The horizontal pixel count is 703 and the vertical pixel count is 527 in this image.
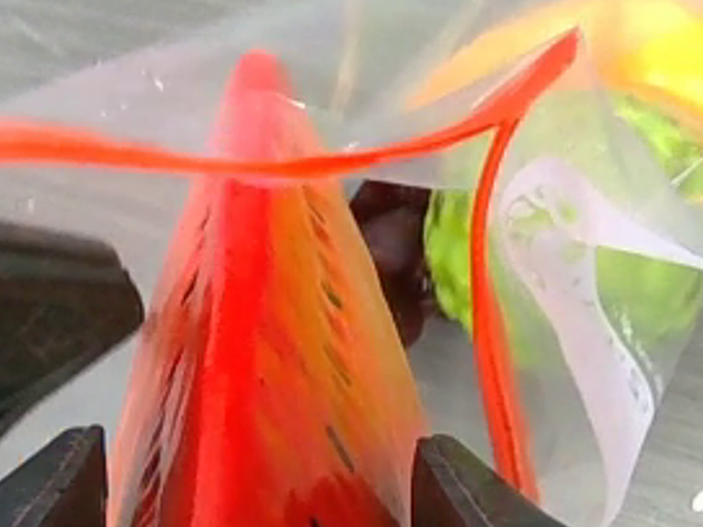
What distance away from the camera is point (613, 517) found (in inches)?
13.33

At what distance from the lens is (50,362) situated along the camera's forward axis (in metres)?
0.181

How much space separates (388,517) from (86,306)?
7.0 cm

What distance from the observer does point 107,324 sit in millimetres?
186

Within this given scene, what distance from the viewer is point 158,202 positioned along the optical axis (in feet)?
1.428

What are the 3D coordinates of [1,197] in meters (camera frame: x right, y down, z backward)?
(-0.167, -0.031, -0.476)

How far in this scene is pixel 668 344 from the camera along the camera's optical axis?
1.059ft

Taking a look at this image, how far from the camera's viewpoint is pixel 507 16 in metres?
0.369

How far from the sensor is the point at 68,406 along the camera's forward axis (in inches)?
17.78

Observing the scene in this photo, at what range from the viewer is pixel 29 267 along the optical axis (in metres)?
0.170

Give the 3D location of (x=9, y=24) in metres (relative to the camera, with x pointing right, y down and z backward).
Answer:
(-0.163, -0.113, -0.479)

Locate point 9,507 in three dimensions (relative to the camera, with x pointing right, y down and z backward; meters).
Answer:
(-0.038, 0.027, -0.107)

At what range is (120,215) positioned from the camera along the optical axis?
0.444 metres
